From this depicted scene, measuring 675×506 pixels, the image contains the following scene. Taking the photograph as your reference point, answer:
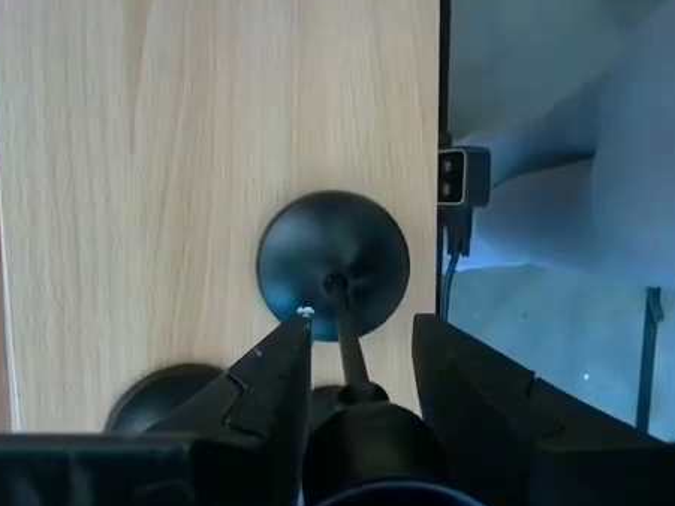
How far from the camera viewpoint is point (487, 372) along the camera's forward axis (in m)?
0.077

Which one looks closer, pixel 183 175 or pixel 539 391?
pixel 539 391

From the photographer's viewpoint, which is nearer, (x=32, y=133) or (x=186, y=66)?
(x=32, y=133)

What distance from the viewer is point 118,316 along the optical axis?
200 millimetres

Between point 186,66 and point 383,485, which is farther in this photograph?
point 186,66

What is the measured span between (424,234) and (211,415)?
20.5cm

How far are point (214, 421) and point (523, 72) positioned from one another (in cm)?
166.9

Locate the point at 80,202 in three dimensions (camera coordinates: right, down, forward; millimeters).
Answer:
(-104, -20, 190)

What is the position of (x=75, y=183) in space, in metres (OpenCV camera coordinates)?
(-0.105, -0.028, 0.189)

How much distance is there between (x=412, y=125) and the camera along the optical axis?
24.7 centimetres

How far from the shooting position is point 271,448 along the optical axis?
0.063 meters

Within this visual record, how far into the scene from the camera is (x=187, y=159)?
8.08 inches

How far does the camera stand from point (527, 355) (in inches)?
60.40

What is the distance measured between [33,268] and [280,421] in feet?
0.536

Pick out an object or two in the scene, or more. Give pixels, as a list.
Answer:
- thin stem (346, 339)

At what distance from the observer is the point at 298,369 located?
82mm

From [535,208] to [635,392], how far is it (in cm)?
132.0

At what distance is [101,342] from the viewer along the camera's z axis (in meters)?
0.198
